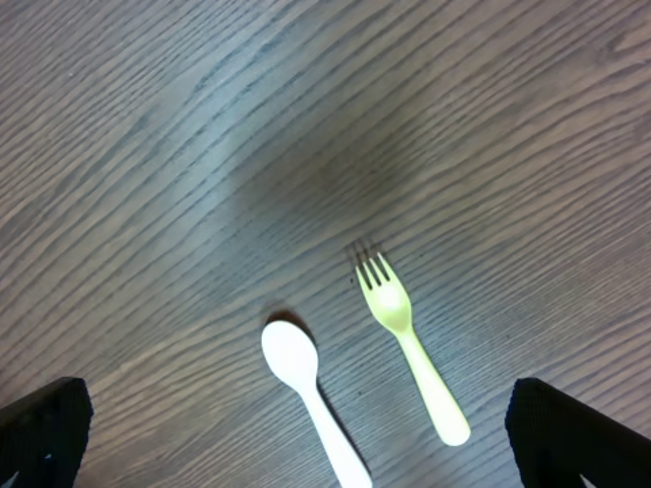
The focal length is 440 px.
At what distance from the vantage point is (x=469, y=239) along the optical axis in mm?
283

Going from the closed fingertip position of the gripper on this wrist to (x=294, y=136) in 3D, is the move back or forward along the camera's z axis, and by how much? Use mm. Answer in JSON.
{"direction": "forward", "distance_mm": 163}

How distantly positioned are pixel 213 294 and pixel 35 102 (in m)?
0.155

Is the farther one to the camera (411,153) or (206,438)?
(206,438)

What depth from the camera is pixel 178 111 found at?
0.814ft

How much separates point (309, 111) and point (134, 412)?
0.238 m

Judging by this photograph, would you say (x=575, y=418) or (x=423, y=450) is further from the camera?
(x=423, y=450)

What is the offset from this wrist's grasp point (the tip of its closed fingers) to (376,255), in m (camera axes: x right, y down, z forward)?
(0.039, -0.027, 0.186)

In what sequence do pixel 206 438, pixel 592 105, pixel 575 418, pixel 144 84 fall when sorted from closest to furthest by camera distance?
pixel 575 418 → pixel 144 84 → pixel 592 105 → pixel 206 438

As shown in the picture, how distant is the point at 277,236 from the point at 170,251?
0.224ft

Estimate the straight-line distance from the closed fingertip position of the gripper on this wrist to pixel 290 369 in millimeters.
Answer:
203

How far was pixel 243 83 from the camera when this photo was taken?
0.810ft

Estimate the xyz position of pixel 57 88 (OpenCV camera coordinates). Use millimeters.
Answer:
(-154, -89, 239)

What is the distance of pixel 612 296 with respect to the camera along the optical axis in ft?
0.989

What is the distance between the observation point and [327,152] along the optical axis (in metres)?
0.261

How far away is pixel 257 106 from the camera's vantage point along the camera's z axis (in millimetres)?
251

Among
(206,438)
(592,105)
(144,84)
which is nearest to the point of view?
(144,84)

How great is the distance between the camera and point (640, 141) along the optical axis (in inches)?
10.78

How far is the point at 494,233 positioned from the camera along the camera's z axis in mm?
283

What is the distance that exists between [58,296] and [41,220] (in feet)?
0.168

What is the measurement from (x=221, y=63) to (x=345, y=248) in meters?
0.131

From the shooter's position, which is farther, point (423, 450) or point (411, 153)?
point (423, 450)

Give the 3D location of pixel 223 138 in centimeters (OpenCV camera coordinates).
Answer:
(-6.0, -6.2, 25.5)

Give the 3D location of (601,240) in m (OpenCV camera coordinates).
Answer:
(0.173, -0.002, 0.290)

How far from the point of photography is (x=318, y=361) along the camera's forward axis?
30.0 cm

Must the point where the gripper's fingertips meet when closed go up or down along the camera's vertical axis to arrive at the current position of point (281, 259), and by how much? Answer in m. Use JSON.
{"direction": "up", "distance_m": 0.025}

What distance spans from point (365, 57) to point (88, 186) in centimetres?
18.0
